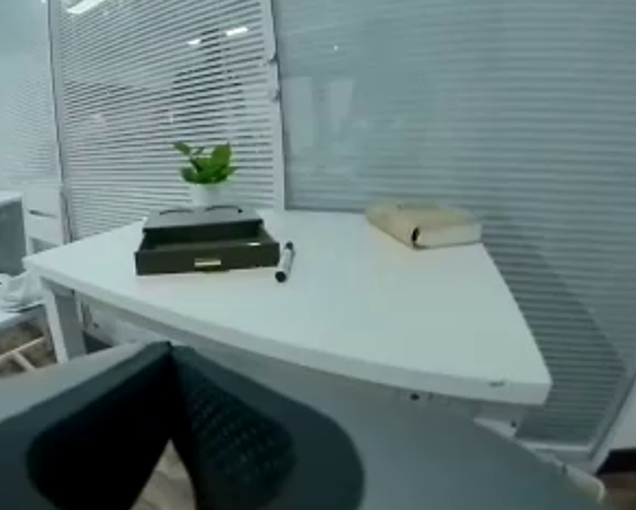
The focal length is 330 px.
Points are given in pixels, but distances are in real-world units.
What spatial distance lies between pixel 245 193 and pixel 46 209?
0.808 meters

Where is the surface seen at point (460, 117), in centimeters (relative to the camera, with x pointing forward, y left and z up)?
(78.5, -35.7, 30.9)

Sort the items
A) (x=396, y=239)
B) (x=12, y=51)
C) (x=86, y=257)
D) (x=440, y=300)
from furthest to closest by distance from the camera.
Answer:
(x=12, y=51) → (x=396, y=239) → (x=86, y=257) → (x=440, y=300)

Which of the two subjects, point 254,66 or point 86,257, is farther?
point 254,66

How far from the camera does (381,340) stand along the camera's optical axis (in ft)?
1.223

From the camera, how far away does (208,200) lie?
2.743 feet

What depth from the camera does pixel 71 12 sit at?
2.895ft

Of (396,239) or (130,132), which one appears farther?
(130,132)

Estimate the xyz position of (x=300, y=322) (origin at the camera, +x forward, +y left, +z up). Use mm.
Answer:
(398, 18, -79)

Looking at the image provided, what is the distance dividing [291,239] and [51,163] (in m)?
1.338

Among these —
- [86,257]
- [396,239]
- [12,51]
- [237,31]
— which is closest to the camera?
[86,257]

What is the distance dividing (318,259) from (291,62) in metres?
0.575

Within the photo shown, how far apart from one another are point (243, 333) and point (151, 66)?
101.8 centimetres

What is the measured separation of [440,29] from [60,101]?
150.0 cm

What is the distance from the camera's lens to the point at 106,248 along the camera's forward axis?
1.895 ft

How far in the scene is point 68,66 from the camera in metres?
0.978

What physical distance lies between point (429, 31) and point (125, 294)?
2.853 feet

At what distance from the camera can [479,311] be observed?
42.8cm

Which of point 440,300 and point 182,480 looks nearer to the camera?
point 440,300

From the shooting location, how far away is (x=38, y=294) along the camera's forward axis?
858mm

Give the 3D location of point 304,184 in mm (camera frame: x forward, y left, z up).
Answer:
(933, 31, 193)

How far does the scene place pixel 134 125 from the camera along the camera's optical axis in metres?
1.003

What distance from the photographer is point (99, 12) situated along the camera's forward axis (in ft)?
2.831
